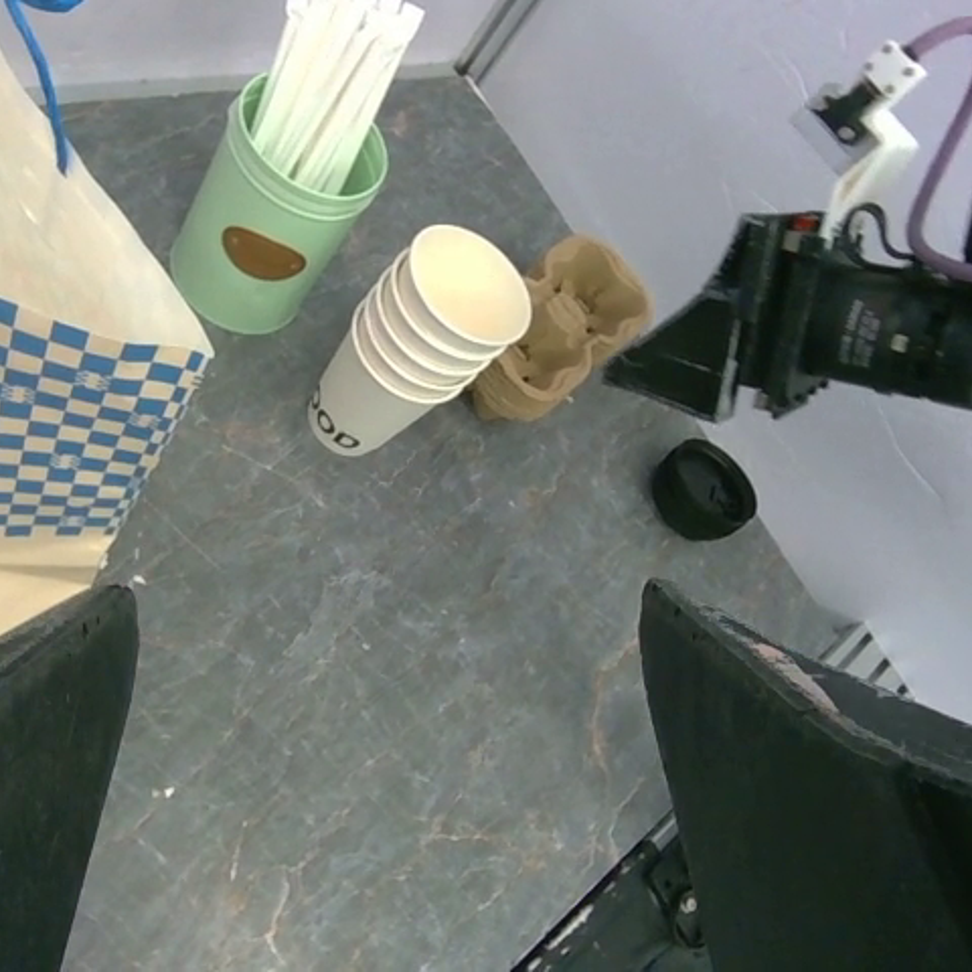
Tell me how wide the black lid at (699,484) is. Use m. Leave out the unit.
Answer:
0.095
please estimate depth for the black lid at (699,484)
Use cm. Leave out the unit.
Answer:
79.7
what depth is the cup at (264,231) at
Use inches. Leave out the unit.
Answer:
22.3
